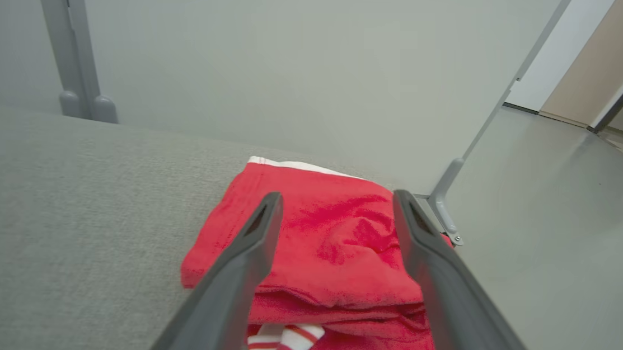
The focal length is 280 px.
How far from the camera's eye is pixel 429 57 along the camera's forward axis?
0.637 m

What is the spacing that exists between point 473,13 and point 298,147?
20.14 inches

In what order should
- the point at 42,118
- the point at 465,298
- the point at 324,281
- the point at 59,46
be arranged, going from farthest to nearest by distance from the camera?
the point at 59,46 > the point at 42,118 > the point at 324,281 > the point at 465,298

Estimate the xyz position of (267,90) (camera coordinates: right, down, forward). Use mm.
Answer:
(-101, -195, 653)

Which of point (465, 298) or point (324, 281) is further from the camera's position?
point (324, 281)

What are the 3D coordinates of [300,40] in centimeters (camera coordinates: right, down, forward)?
(-2.3, -28.7, 59.5)

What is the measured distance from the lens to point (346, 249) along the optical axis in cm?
18.6

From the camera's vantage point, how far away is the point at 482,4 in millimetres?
575

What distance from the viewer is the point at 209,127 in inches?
27.33

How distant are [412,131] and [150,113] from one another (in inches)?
26.05

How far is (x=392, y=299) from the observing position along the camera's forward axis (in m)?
0.152

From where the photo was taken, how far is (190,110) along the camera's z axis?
26.22 inches

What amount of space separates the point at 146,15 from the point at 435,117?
700 mm

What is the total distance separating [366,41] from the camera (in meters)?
0.607

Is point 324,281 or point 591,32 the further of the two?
point 591,32

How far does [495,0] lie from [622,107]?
3353 mm

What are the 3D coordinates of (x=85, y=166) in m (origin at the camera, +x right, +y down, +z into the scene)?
(-0.217, -0.008, 0.274)

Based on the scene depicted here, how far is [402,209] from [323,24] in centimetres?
58.3

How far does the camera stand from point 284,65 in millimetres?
622

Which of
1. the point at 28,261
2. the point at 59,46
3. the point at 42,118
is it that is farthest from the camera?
the point at 59,46

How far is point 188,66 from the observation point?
1.990 ft

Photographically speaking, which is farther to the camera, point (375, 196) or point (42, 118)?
point (42, 118)

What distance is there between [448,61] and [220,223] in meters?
0.671
